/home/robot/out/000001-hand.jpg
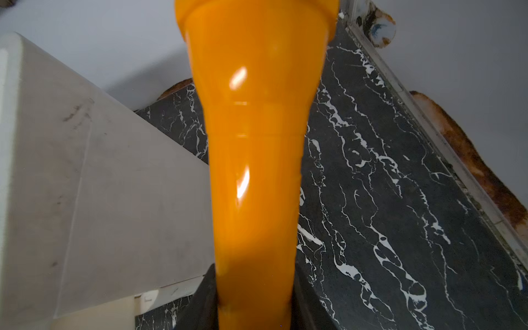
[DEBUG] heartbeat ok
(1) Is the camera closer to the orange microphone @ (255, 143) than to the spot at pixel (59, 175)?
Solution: yep
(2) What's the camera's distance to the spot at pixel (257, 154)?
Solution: approx. 5.7 cm
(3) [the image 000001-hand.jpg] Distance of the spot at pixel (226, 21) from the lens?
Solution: approx. 5.0 cm
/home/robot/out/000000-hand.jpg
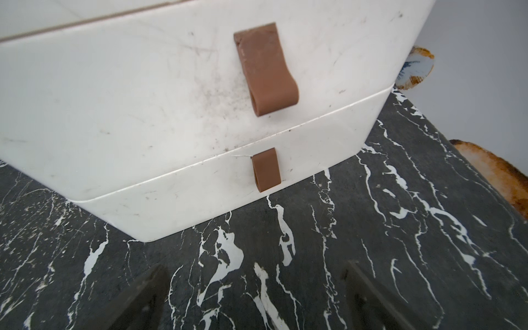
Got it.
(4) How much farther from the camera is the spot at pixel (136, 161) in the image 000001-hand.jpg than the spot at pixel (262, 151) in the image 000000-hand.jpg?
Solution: 4.5 cm
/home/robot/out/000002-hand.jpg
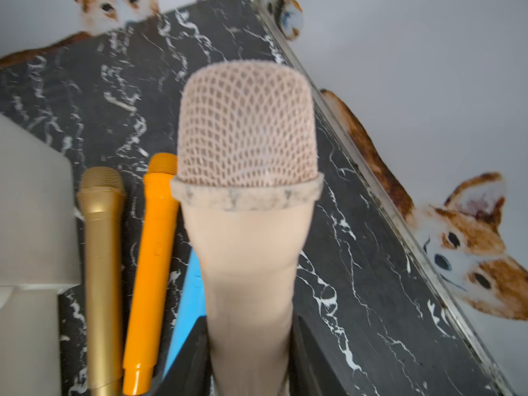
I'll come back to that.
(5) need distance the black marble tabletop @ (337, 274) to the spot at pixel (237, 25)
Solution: approx. 40.8 cm
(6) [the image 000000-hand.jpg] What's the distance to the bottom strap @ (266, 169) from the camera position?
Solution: approx. 15.2 cm
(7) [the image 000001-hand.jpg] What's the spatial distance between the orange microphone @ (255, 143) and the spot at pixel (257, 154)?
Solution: approx. 0.3 cm
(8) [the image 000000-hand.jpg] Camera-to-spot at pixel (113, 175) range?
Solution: approx. 10.8 cm
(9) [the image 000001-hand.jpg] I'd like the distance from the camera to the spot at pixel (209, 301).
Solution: approx. 7.2 cm
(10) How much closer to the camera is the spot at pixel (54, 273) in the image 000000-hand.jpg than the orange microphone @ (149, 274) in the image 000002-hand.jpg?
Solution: 6.3 cm
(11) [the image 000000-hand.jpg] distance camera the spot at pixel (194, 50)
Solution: approx. 8.0 cm
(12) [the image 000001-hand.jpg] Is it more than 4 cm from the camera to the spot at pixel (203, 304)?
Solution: yep
